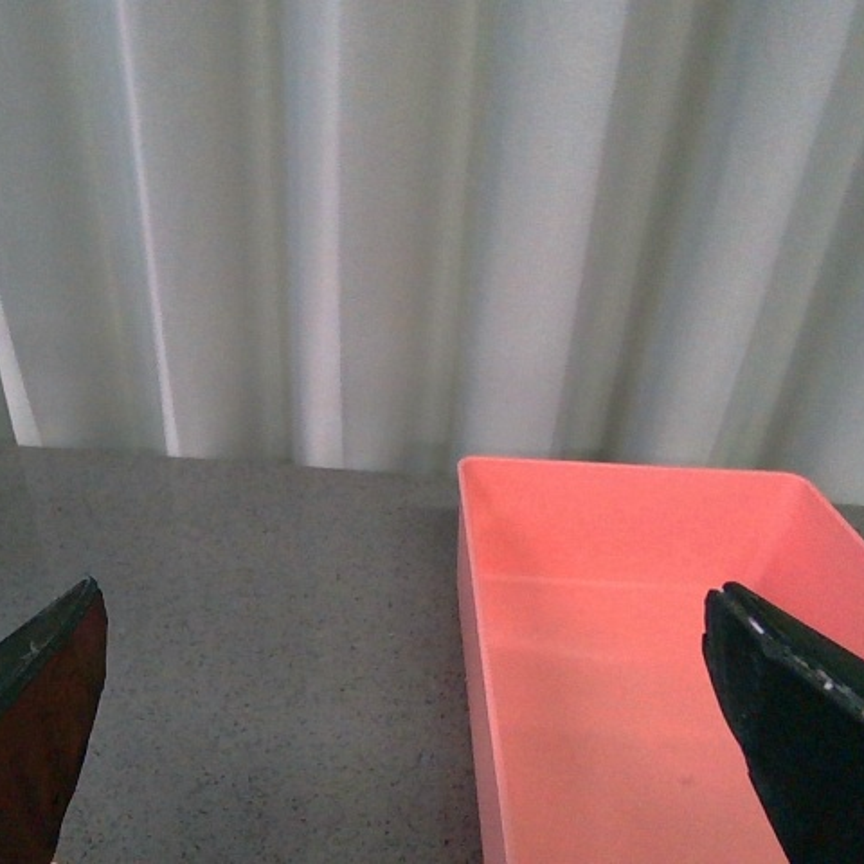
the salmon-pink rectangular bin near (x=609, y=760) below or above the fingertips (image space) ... Below.
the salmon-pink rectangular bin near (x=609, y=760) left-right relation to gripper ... Right.
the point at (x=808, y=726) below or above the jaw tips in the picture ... Below.
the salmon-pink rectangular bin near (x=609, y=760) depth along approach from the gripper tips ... 19.0cm.
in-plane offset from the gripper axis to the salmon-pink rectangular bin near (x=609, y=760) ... 15.1cm to the right / 29.9cm down.
